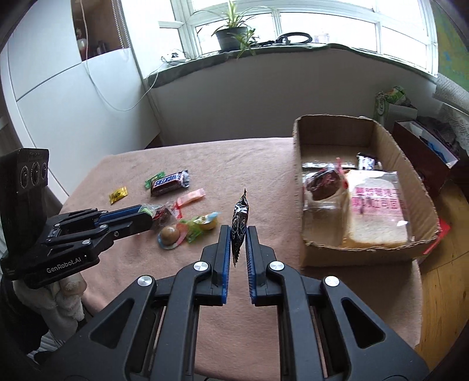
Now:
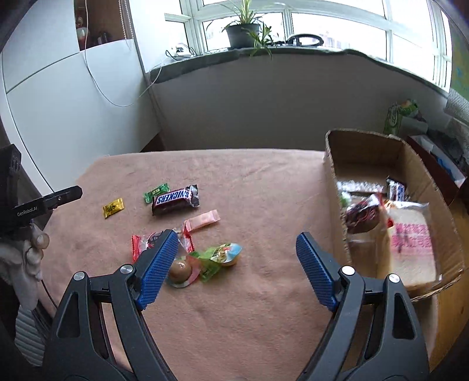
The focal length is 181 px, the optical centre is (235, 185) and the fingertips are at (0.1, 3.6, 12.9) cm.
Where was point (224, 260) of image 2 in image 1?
[204, 222]
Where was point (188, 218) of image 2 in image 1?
[179, 196]
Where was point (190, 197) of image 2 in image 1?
[182, 180]
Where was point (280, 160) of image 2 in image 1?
[260, 147]
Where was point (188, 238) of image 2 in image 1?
[178, 210]
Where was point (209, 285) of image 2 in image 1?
[193, 245]
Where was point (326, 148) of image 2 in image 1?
[295, 131]
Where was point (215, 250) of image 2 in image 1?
[197, 216]
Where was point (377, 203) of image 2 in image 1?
[335, 169]
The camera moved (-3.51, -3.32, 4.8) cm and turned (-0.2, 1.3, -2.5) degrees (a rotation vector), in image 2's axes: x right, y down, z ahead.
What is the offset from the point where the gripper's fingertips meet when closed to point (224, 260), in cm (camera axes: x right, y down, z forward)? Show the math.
Same point in image 1: (204, 222)
Lens distortion: too large to triangulate
Depth by eye ≈ 17.5 cm
Right of the camera ≈ -1.1 cm
Down from the camera ≈ 7.8 cm
From the fingertips = (right, down, depth) - fingertips = (-1.1, 7.8, 17.5) - (0.1, 3.6, 12.9) = (-1.2, 4.2, 4.6) cm
Between the fingers? no
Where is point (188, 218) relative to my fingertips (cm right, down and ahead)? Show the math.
Same point in image 1: (179, 196)
Lens distortion: small
Without the rotation = (179, 196) rotated by (0.2, -1.3, 2.5) degrees = (174, 193)
Parallax in y = 193 - 218 = -25 px
Pixels from centre = 193 - 185 = 8 px
Depth = (focal length · move down - pixels from centre · move ahead) / parallax = (181 · (-3.32) - 8 · 4.8) / (-25) = (-600.92 - 38.4) / (-25) = -639.32 / (-25) = 25.6 cm
Right of the camera ≈ -6.9 cm
Down from the camera ≈ 4.8 cm
From the fingertips = (right, down, depth) - fingertips = (-6.9, 4.8, 25.6) - (0.1, 3.6, 12.9) = (-7.0, 1.2, 12.7) cm
Between the fingers? no
